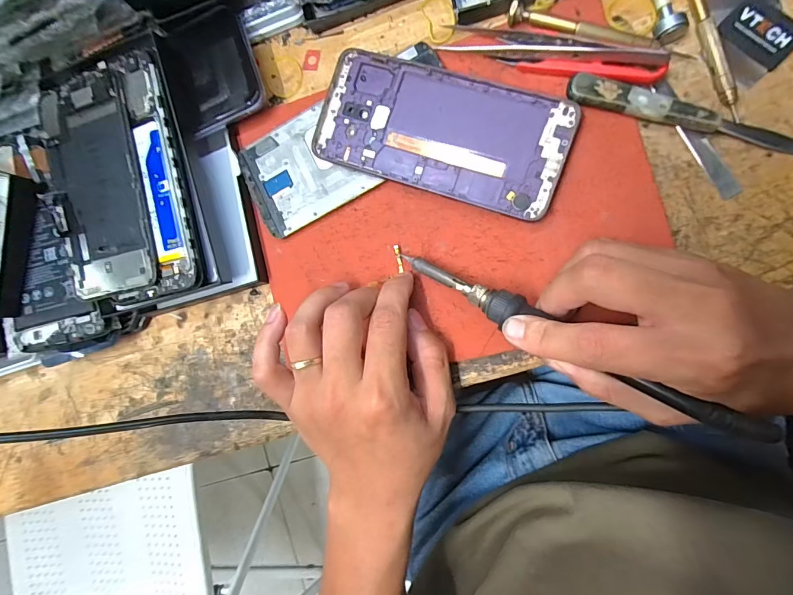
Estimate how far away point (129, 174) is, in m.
0.266
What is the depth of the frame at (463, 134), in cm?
26.0
